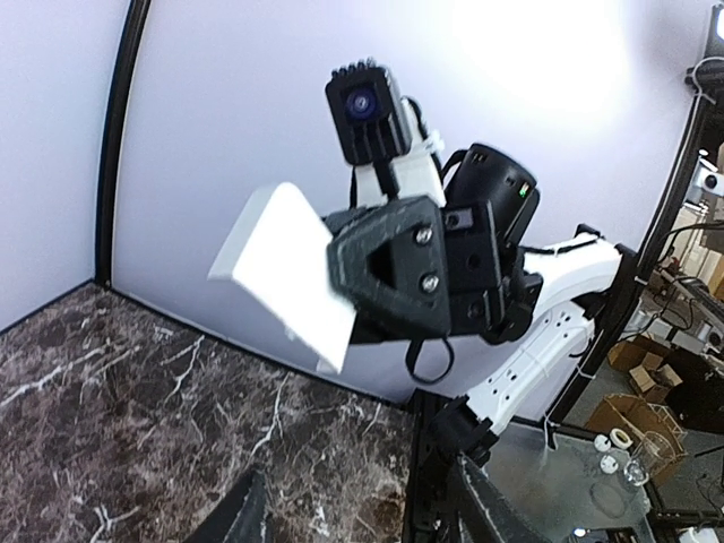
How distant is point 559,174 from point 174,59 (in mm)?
703

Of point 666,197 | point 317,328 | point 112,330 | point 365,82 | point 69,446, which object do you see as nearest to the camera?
point 317,328

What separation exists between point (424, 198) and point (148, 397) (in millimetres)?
522

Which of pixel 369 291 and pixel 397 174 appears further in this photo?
pixel 397 174

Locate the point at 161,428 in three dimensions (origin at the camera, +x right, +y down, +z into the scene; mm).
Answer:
(-265, 215, 464)

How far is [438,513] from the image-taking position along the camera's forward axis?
1.489ft

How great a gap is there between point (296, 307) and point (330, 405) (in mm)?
555

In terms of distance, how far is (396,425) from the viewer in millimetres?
616

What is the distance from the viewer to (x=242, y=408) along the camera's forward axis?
1.808ft

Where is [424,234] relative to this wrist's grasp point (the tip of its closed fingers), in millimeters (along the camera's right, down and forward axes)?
(29, -71, 76)

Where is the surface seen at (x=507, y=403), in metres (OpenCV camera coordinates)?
(0.192, 0.161, 0.437)

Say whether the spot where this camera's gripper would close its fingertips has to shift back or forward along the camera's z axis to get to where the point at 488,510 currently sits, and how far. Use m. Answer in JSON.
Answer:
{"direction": "back", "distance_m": 0.027}

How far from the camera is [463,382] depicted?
718 mm

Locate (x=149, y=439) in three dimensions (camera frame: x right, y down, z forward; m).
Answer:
(-0.272, 0.223, 0.439)

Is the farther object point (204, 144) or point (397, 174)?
point (204, 144)

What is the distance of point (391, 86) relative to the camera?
0.18 meters

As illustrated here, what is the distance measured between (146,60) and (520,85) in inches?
26.67

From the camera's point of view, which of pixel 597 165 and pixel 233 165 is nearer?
pixel 597 165

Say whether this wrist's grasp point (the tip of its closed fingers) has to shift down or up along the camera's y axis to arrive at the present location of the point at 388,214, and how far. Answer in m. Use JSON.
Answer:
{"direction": "up", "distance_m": 0.077}

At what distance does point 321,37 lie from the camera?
54.1cm

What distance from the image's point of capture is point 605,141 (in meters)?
0.51

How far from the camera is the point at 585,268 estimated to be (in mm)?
369

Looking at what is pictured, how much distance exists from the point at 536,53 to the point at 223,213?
0.60 metres

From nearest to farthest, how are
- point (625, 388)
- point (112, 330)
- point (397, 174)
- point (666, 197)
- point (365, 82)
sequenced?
point (365, 82) → point (397, 174) → point (666, 197) → point (112, 330) → point (625, 388)

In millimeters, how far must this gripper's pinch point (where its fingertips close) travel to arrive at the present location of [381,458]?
504

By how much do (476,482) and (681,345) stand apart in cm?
78.8

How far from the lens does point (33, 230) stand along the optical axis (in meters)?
0.53
